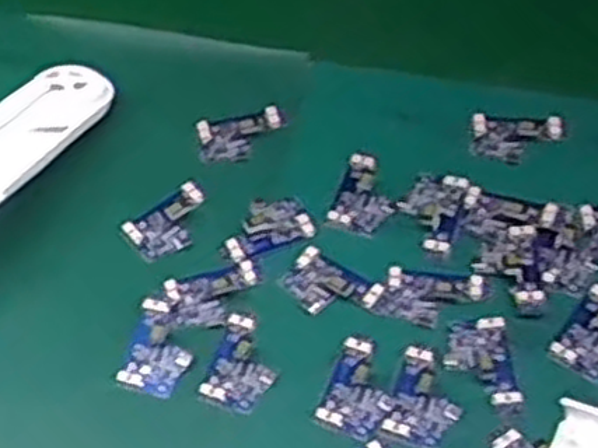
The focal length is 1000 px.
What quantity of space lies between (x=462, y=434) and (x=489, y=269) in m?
0.10

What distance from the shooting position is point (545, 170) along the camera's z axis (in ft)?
2.06

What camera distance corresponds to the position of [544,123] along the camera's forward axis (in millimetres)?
643

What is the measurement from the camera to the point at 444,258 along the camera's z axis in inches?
23.06

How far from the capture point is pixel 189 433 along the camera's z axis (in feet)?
1.72

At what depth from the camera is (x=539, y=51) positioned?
921mm

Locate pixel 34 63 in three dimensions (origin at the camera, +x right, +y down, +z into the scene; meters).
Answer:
(-0.178, -0.108, 0.665)

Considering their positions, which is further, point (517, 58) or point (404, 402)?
point (517, 58)

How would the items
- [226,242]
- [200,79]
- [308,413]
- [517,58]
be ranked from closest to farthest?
[308,413] → [226,242] → [200,79] → [517,58]

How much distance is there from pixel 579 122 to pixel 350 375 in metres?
0.22

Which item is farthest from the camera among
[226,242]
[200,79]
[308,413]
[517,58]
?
[517,58]

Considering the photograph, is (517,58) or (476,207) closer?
(476,207)

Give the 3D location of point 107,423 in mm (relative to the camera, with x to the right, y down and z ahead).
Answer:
(-102, 107, 525)

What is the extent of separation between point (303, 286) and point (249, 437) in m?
0.10

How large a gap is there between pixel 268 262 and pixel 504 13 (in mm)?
400

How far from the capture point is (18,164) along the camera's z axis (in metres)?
0.59

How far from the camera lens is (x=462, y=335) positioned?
0.56 metres

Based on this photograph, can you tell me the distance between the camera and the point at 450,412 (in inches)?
20.90

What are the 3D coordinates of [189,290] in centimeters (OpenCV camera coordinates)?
(-6.3, 3.8, 57.5)

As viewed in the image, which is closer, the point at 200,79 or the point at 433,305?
the point at 433,305

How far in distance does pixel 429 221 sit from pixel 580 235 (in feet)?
0.28

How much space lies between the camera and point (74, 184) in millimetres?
607
